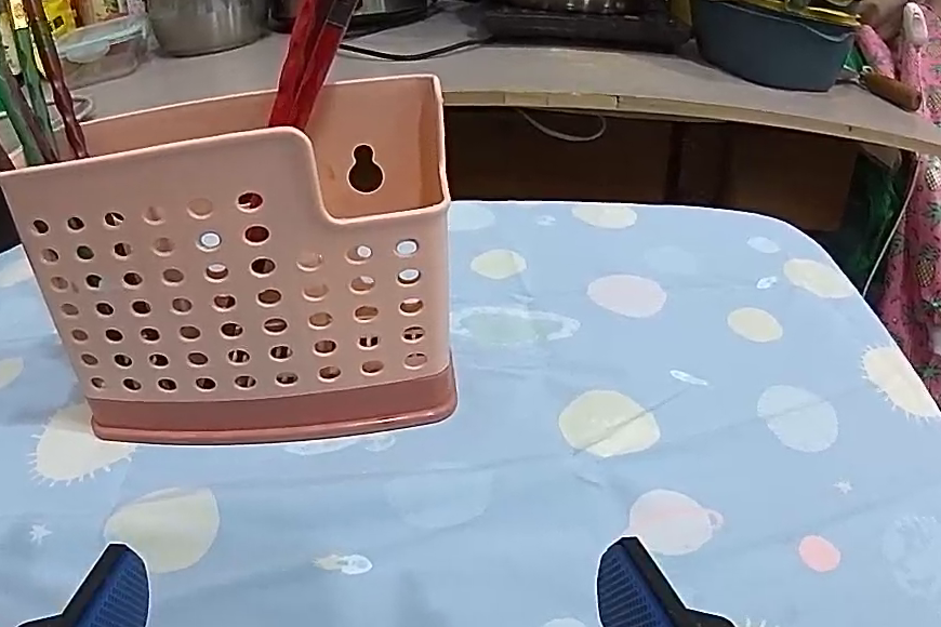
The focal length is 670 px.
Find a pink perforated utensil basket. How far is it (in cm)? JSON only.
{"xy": [239, 279], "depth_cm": 26.2}
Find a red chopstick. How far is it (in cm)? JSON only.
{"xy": [329, 29], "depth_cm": 20.5}
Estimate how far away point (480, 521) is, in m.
0.263
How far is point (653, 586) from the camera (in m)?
0.097
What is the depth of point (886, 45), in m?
0.779
